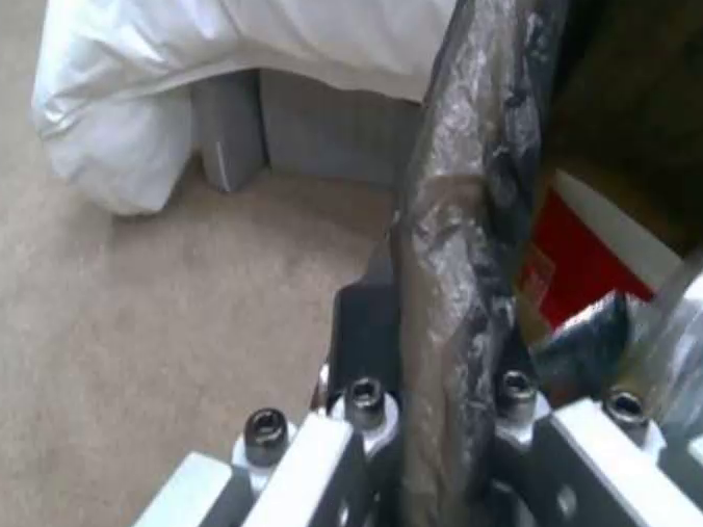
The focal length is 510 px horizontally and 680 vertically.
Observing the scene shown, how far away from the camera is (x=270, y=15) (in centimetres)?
64.3

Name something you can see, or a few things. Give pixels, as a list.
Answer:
- red packet (577, 261)

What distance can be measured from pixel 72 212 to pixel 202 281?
26.4 cm

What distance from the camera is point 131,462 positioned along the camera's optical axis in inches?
24.21

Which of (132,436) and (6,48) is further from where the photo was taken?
(6,48)

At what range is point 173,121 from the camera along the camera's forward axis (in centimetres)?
78.3

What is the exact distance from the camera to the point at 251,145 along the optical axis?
0.864 metres

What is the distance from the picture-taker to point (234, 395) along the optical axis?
0.663 metres

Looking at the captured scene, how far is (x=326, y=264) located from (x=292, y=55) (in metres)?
0.240

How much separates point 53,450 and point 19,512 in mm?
60

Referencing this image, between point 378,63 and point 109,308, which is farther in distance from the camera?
point 109,308

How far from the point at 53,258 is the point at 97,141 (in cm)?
17.7

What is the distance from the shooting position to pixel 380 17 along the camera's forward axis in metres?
0.576

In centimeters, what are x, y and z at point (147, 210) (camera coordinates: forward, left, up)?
(81.7, 32.5, 6.4)

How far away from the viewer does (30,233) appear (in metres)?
0.819

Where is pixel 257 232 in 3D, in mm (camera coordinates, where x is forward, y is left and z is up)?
(822, 151, 38)

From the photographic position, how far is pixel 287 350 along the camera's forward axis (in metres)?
0.700
